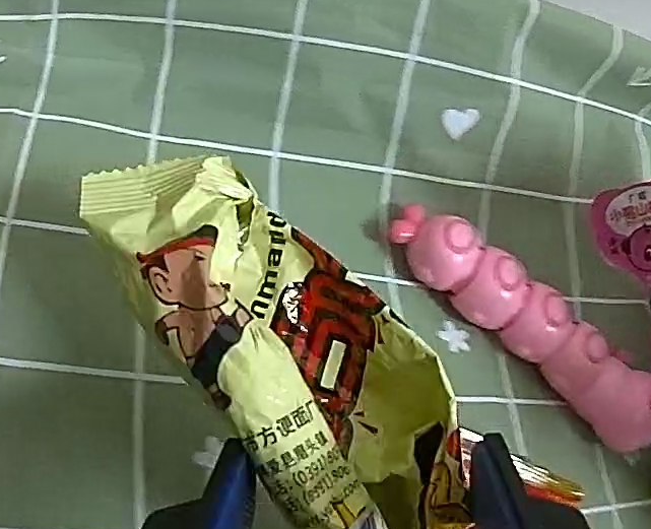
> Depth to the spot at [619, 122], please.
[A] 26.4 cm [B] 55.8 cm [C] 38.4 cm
A
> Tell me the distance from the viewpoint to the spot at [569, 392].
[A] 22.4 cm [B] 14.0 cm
A
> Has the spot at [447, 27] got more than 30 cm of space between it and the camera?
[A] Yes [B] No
B
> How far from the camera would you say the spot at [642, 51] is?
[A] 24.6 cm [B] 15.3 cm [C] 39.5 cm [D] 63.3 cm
A
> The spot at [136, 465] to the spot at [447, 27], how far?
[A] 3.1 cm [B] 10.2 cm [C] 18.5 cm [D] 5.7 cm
C
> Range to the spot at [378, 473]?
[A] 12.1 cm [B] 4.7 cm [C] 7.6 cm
A
